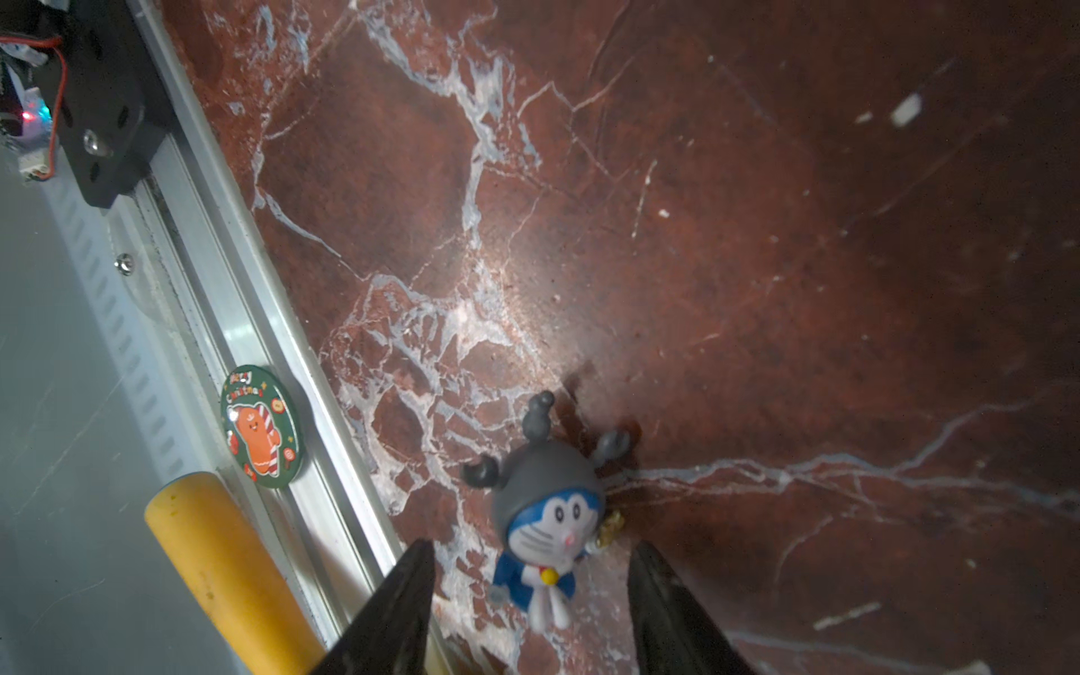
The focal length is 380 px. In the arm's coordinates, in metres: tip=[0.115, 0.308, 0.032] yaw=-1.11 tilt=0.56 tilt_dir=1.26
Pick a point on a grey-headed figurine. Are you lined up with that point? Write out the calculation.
Grey-headed figurine: at (549, 521)
Spot straight below the gripper: (521, 557)
Gap right in the image ≈ 0.008 m
Gap up in the image ≈ 0.013 m
Image right, in the arm's axes = (cos(yaw), sin(yaw)) = (cos(-1.11), sin(-1.11)) = (0.445, -0.896)
Image up, in the arm's axes = (-sin(yaw), cos(yaw)) = (0.896, 0.445)
Move = gap right × image right + gap up × image up = 0.008 × (0.445, -0.896) + 0.013 × (0.896, 0.445) = (0.015, -0.001) m
Target = tip + move = (0.115, 0.308) + (0.015, -0.001) = (0.130, 0.307) m
Distance to move = √(0.015² + (-0.001)²) = 0.015 m
Lined up (within 0.02 m)? 0.015 < 0.02, so yes
